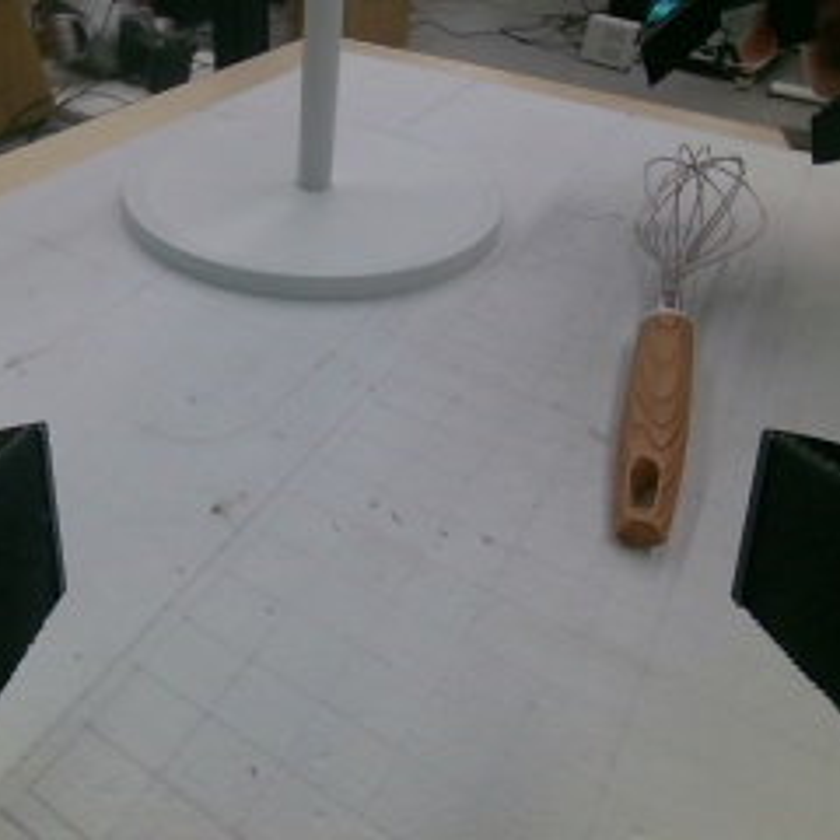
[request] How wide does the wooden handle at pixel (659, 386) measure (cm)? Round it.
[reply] Width-wise, the wooden handle at pixel (659, 386) comes in at 2 cm.
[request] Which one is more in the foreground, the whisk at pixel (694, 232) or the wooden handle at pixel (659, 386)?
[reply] Comparing how far the whisk at pixel (694, 232) and the wooden handle at pixel (659, 386) are from the camera, the nearer is the wooden handle.
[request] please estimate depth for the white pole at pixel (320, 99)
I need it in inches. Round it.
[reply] The white pole at pixel (320, 99) sits 15 in from the camera.
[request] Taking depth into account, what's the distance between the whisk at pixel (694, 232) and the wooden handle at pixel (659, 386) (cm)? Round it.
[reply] The straight-line distance between the whisk at pixel (694, 232) and the wooden handle at pixel (659, 386) is 20 cm.
